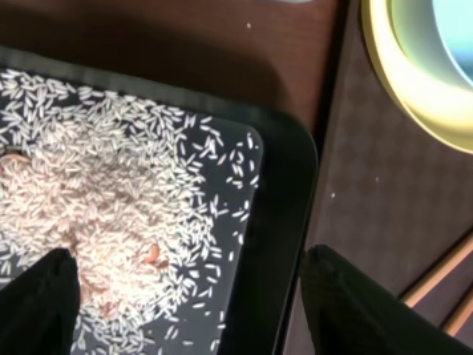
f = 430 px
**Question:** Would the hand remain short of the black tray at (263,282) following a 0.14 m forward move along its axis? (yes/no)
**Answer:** No.

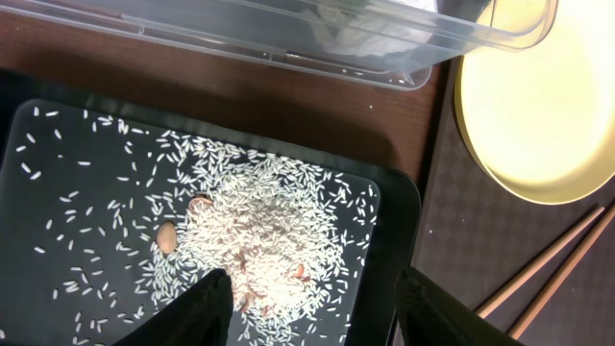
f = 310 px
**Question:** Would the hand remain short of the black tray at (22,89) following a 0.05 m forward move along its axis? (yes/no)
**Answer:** Yes.

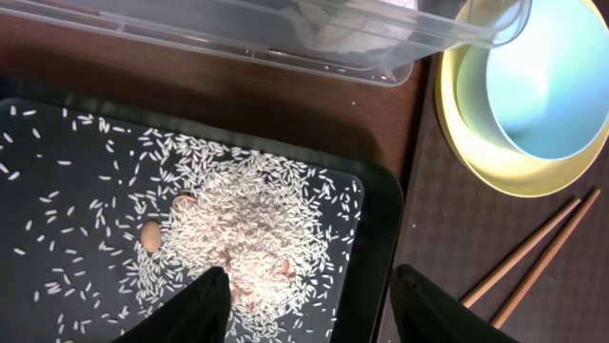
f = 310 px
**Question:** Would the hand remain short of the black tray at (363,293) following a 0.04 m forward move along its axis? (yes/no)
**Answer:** Yes.

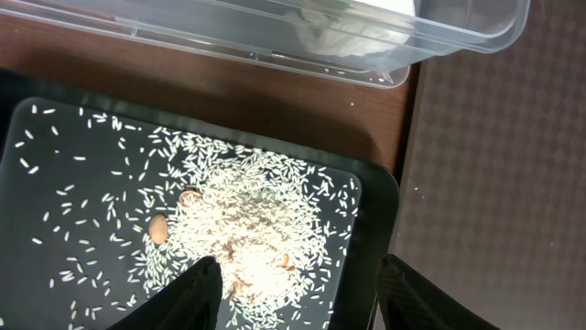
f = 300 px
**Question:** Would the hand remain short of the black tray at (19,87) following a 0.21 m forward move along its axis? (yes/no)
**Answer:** No.

